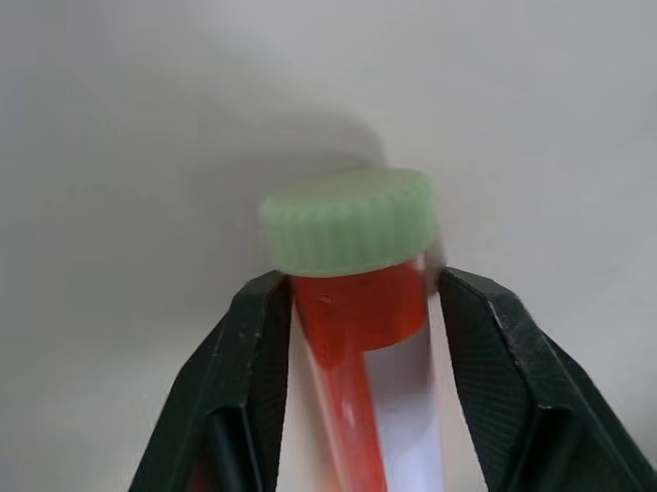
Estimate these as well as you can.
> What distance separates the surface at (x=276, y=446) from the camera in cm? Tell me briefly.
I'd say 7.8cm.
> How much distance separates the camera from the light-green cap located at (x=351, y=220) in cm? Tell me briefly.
I'd estimate 7.4cm.
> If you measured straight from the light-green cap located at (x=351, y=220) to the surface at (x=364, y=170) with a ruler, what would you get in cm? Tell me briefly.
Somewhere around 2.4cm.
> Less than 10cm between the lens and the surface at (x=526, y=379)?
Yes.
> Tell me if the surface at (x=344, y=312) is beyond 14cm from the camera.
No.
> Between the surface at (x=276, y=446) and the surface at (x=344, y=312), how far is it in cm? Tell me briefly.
~2.9cm
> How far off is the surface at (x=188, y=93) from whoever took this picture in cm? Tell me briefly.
It's about 9.1cm away.
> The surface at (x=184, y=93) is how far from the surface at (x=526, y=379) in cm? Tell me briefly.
It comes to 8.8cm.
